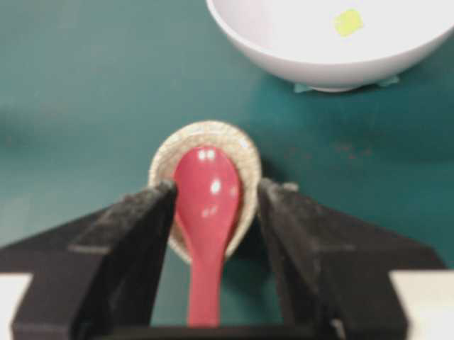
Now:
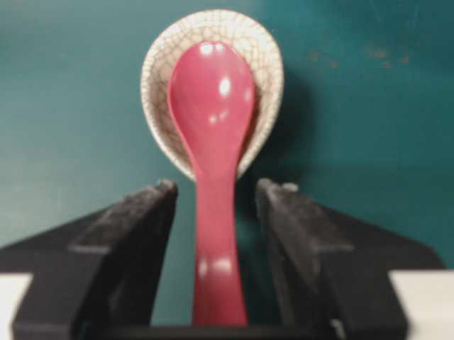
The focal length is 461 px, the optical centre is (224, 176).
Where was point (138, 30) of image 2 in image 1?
[147, 133]
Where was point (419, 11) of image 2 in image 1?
[377, 111]
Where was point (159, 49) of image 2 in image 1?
[163, 155]
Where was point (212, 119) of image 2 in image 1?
[205, 213]
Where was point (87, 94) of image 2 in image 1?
[106, 189]
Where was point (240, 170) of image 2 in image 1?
[227, 255]
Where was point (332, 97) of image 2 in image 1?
[305, 187]
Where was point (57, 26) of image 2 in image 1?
[81, 131]
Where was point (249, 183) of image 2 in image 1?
[238, 262]
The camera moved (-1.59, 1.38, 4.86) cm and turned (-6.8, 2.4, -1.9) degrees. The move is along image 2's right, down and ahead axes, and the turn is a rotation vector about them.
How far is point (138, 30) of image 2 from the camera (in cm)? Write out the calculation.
In image 1: (147, 133)
Lens distortion: small
Corrected for the turn = (147, 133) rotated by (6.8, -2.4, 1.9) degrees = (128, 73)
Parallax in y = 73 − 30 = 43 px
Pixels from centre = 73 − 176 = -103 px
Depth = (focal length × move down − pixels from centre × move ahead) ÷ parallax = (461 × 1.38 − (-103) × 4.86) ÷ 43 = (636.18 − (-500.58)) ÷ 43 = 1136.76 ÷ 43 = 26.4 cm
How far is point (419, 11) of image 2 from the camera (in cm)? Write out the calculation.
In image 1: (377, 111)
Lens distortion: small
Corrected for the turn = (377, 111) rotated by (6.8, -2.4, 1.9) degrees = (362, 60)
Parallax in x = 362 − 419 = -57 px
Pixels from centre = 362 − 224 = 138 px
Depth = (focal length × move right − pixels from centre × move ahead) ÷ parallax = (461 × (-1.59) − 138 × 4.86) ÷ (-57) = (-732.99 − 670.68) ÷ (-57) = -1403.67 ÷ (-57) = 24.6 cm
